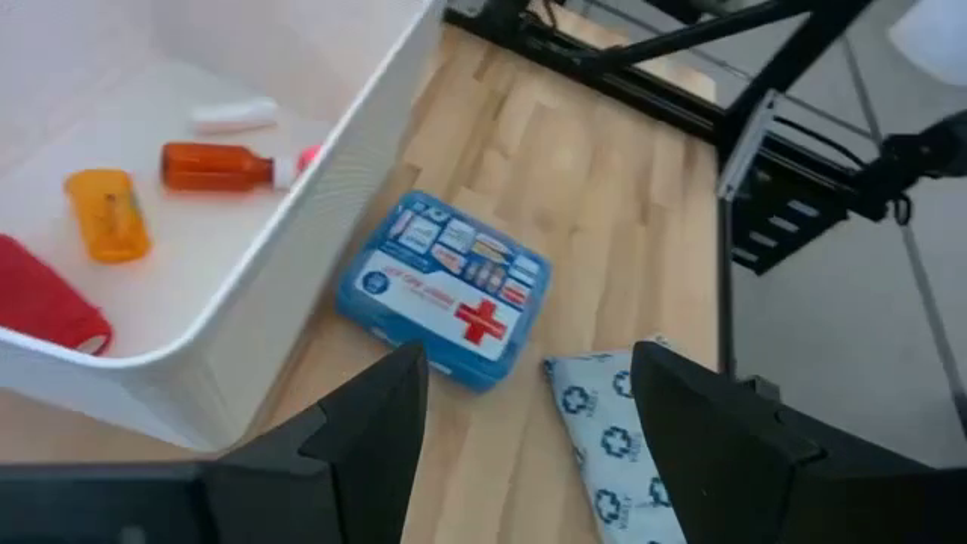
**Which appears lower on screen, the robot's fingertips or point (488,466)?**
Point (488,466) is lower in the image.

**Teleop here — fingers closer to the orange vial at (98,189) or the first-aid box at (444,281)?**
Looks like the first-aid box.

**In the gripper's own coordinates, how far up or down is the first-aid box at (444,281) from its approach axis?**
The gripper should go 0.088 m down.

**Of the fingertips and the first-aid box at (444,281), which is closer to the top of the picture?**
The first-aid box at (444,281) is nearer the top of the picture than the fingertips.

